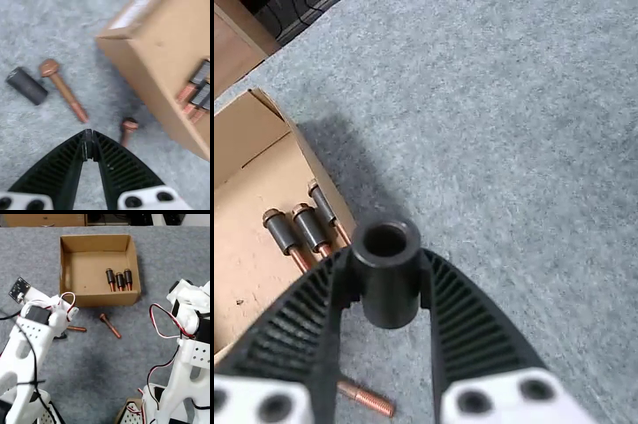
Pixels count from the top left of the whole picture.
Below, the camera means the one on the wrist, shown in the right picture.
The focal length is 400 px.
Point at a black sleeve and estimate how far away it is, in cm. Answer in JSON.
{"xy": [388, 296], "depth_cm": 12.1}
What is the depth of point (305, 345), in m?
0.091
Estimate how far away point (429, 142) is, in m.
0.331
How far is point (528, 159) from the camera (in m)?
0.298
